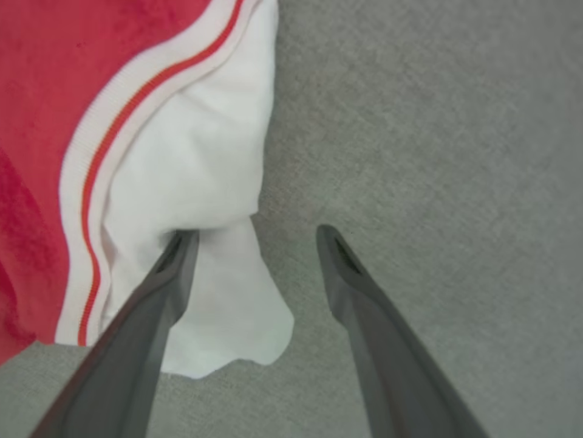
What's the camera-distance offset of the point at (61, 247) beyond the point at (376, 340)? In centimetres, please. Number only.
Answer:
2.6
